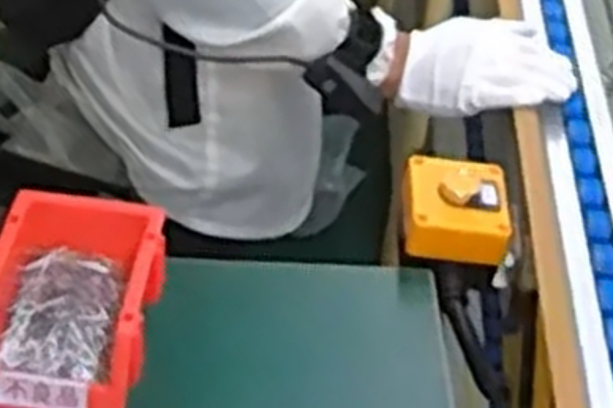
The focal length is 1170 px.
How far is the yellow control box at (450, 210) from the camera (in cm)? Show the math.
Edges: (401, 215), (511, 215)
Real span ≈ 8.7 cm
Span in the image = 511 - 401 = 110 px
Distance from the camera = focal length × real span / span in the image = 1170 × 8.7 / 110 = 92.5 cm
